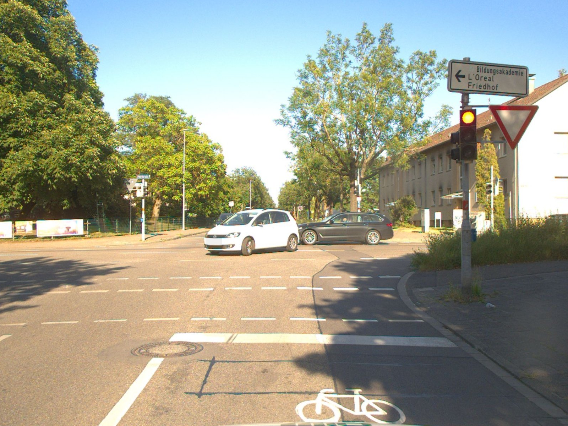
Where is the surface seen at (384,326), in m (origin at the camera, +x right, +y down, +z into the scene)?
(1.37, 1.46, 7.73)

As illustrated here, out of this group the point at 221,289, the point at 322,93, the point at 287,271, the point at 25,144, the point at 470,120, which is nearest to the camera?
the point at 221,289

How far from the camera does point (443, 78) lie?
976cm

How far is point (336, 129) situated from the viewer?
40.5 m

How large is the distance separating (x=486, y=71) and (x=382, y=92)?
24657 millimetres

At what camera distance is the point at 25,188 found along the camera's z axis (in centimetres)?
3109

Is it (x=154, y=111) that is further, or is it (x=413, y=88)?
(x=154, y=111)

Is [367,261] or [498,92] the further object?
[367,261]

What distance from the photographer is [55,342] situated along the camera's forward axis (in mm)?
6940

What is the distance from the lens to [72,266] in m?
16.7

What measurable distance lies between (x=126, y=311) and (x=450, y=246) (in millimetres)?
8863

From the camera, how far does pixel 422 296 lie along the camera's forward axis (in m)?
10.3

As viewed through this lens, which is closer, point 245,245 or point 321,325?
point 321,325

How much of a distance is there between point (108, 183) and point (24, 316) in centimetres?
2510

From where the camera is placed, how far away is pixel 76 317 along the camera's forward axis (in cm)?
848

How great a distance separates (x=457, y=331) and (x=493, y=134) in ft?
117

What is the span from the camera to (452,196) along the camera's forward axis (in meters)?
47.3

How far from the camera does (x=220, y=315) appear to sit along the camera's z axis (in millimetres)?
8392

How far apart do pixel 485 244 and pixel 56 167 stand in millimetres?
22001

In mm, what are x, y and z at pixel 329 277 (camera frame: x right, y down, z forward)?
(1044, 1418, 13193)

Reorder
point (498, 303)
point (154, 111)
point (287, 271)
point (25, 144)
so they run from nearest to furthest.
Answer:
point (498, 303)
point (287, 271)
point (25, 144)
point (154, 111)

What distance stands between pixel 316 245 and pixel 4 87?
744 inches

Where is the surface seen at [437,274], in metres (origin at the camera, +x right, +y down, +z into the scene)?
(3.54, 1.34, 13.12)
